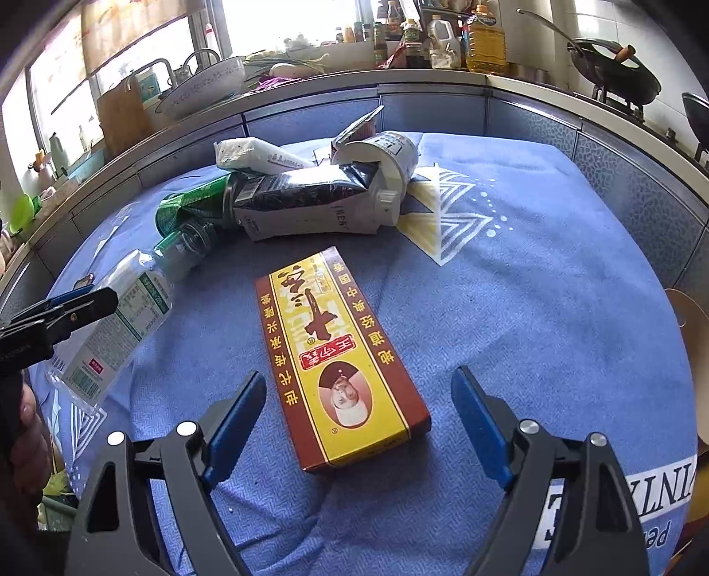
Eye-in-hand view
[INFO] the point at (282, 321) camera depth (centimeters): 14
[INFO] the point at (585, 239) depth estimate (centimeters): 16
[INFO] the point at (436, 206) depth (centimeters): 21
[INFO] camera-to-point at (368, 97) distance (centimeters): 60
[INFO] Distance (the point at (436, 206), the point at (479, 247)) (centimeters): 6
[INFO] viewer distance to the point at (529, 365) (centimeters): 13
[INFO] 3D dist the point at (282, 321) to the point at (154, 353) (centimeters): 13
